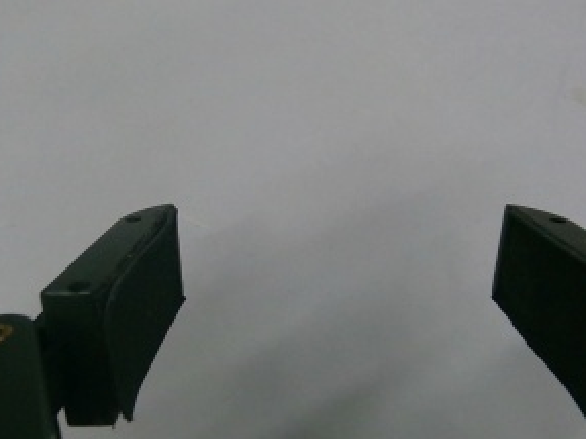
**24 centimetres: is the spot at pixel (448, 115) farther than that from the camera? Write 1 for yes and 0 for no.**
0

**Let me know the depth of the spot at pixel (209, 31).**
19.6 centimetres

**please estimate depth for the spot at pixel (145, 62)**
18.8 centimetres

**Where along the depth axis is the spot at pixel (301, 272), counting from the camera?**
14.2 centimetres

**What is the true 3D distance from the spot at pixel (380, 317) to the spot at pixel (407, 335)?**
0.9 centimetres

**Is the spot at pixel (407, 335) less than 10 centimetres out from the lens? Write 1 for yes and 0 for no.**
0

